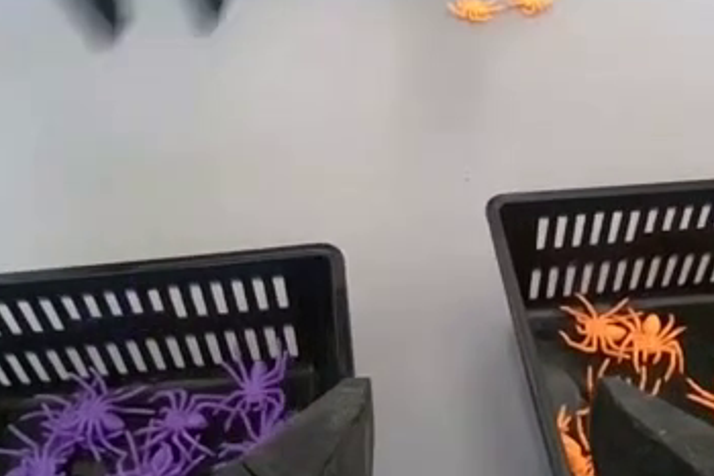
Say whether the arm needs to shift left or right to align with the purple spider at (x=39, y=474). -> Left.
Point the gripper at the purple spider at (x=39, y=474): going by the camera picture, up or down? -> Down.
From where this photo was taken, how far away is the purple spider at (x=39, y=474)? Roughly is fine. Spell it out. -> Twenty-two centimetres.
